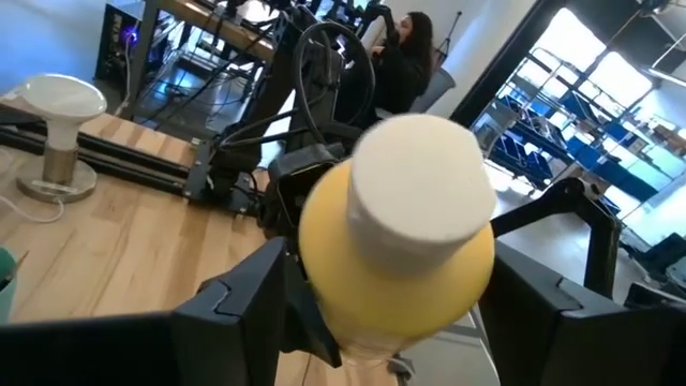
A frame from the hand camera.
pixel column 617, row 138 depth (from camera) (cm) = 444
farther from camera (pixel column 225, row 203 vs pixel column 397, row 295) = pixel column 225, row 203
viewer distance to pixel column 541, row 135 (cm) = 455
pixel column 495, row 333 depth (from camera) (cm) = 8
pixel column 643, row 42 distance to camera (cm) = 412
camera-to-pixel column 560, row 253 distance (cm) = 389
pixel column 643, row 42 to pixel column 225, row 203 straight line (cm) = 546
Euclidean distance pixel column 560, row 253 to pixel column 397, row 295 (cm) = 457
